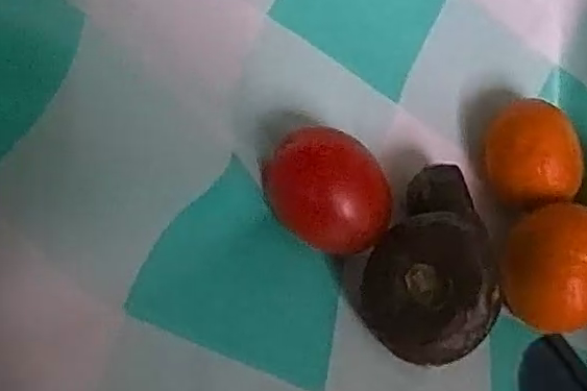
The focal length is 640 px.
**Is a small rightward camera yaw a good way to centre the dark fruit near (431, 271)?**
Yes

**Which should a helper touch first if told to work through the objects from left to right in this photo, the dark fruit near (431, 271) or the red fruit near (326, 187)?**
The red fruit

